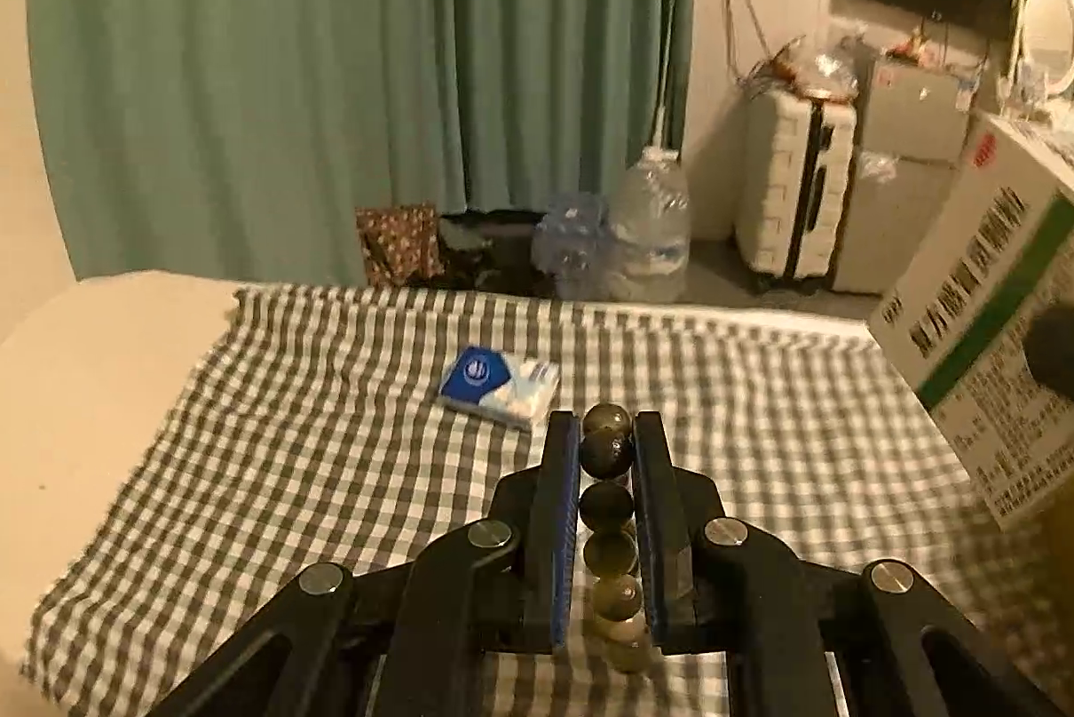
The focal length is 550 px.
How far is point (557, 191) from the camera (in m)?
2.072
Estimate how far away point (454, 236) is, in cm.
178.9
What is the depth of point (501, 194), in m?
2.097
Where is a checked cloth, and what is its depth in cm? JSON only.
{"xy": [308, 441], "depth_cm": 33.3}
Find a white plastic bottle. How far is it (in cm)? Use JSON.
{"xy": [648, 224], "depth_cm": 149.2}
